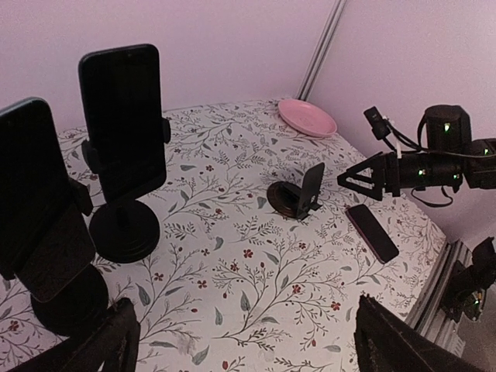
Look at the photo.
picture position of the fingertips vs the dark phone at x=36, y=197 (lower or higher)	Lower
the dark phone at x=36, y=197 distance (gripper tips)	14.3cm
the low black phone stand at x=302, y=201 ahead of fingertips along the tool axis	34.5cm
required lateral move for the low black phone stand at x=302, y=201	Right
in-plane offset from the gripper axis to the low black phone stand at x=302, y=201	Right 10.1cm; down 14.4cm
